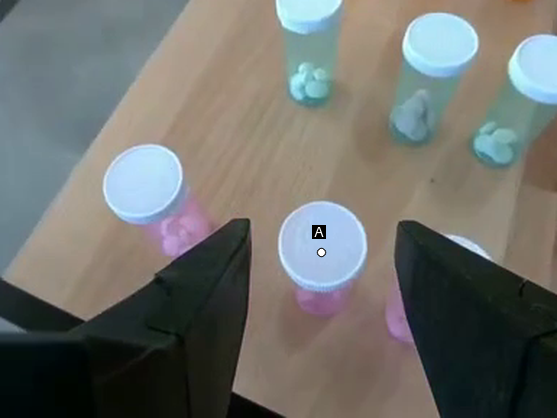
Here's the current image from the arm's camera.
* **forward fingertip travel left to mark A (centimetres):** 2.3
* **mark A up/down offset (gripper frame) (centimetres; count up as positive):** -1.7
